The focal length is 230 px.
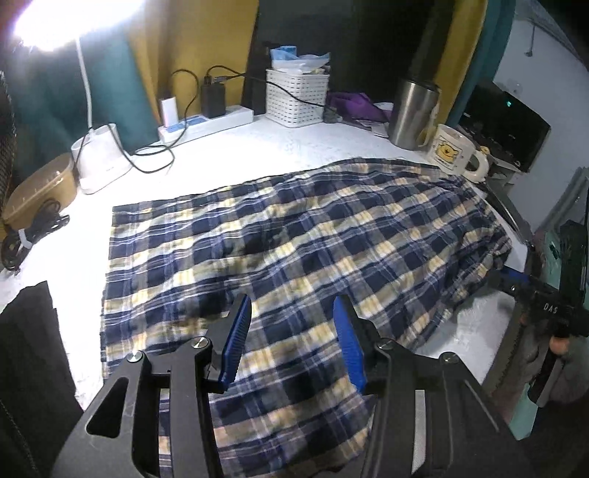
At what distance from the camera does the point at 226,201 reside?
23.4 centimetres

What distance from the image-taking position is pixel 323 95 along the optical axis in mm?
382

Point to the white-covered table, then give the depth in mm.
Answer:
[228,158], 316 mm

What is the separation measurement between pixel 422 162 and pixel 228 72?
43.3cm

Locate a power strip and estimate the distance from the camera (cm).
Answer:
(206, 123), 35.1 cm

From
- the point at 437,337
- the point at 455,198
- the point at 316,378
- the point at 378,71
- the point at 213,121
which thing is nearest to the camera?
the point at 316,378

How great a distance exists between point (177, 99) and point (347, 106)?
14.66 inches

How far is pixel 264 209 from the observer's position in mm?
228

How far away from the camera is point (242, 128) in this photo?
391mm

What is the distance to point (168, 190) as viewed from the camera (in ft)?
0.85

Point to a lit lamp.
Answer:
[55,22]

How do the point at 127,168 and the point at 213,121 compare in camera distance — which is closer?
the point at 127,168

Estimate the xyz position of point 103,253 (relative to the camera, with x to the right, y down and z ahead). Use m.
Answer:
(-0.211, 0.011, 0.184)

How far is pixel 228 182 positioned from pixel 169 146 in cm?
16.8

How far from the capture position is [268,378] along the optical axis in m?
0.14

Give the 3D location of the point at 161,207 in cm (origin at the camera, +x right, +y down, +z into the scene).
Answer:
(-15.0, -4.1, 22.3)

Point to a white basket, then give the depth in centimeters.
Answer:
(299, 93), 34.8 centimeters

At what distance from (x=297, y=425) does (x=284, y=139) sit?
401 mm

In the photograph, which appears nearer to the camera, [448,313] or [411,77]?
[448,313]

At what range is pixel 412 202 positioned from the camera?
0.25 metres

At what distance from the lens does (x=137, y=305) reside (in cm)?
15.5
